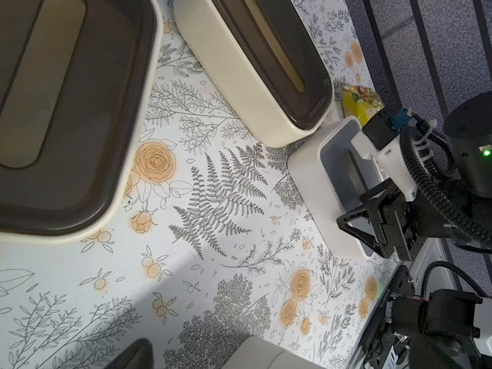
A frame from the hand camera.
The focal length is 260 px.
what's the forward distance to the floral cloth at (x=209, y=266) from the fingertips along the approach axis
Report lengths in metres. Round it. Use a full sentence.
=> The forward offset of the floral cloth at (x=209, y=266) from the gripper's fingertips along the approach axis is 0.16 metres.
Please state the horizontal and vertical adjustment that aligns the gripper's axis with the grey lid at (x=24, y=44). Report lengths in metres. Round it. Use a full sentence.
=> The sideways and vertical offset from the gripper's axis to the grey lid at (x=24, y=44) is 0.15 metres to the left and 0.09 metres up.
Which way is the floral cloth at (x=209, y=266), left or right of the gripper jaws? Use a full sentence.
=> The side of the gripper that the floral cloth at (x=209, y=266) is on is the left.
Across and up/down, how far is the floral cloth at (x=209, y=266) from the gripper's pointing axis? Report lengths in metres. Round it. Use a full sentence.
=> The sideways and vertical offset from the gripper's axis to the floral cloth at (x=209, y=266) is 0.07 metres to the left and 0.10 metres down.
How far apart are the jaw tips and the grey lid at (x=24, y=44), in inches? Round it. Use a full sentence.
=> The gap between the jaw tips and the grey lid at (x=24, y=44) is about 8 inches.
